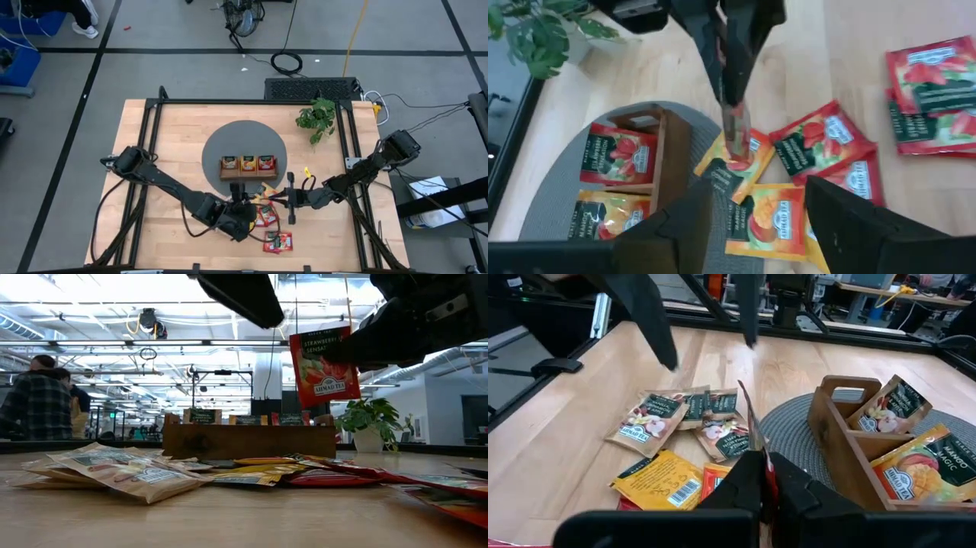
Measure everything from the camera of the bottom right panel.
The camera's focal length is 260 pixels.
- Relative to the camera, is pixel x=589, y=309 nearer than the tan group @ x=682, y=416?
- No.
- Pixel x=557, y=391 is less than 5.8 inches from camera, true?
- No.
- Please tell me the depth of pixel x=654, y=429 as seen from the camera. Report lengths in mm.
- Approx. 273 millimetres.
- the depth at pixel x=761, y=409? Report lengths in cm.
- Approx. 34.1 centimetres.
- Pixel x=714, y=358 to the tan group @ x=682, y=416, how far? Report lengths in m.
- Approx. 0.190 metres.
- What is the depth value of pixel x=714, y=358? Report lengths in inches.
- Approx. 17.8 inches.
